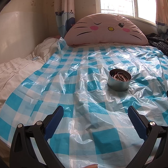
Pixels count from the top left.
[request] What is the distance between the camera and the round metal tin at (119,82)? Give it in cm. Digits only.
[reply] 28.0
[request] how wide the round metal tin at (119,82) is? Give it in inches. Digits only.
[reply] 3.5
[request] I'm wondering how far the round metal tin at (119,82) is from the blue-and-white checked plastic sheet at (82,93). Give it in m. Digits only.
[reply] 0.139
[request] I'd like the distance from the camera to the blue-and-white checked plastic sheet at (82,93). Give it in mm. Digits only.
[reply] 281
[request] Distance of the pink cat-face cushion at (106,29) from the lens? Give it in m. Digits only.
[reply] 0.766
